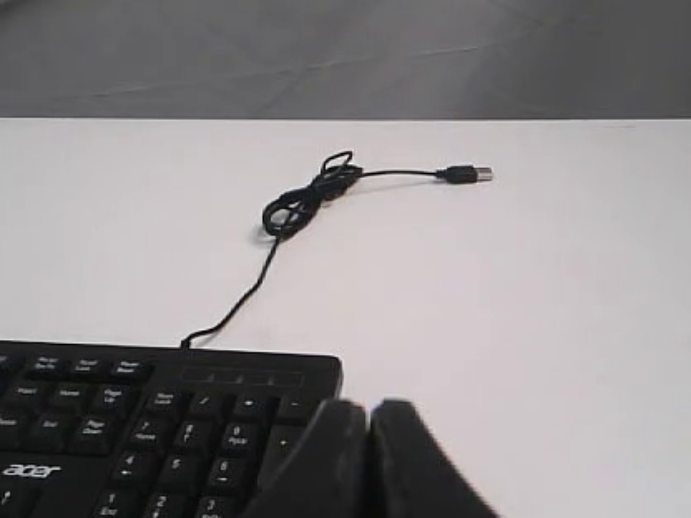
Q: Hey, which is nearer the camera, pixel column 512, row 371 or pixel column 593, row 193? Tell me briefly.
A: Pretty sure it's pixel column 512, row 371.
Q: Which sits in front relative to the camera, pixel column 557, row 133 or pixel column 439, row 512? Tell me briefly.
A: It looks like pixel column 439, row 512 is nearer.
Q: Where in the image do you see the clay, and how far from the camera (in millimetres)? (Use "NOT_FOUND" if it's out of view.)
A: NOT_FOUND
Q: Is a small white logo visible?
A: Yes
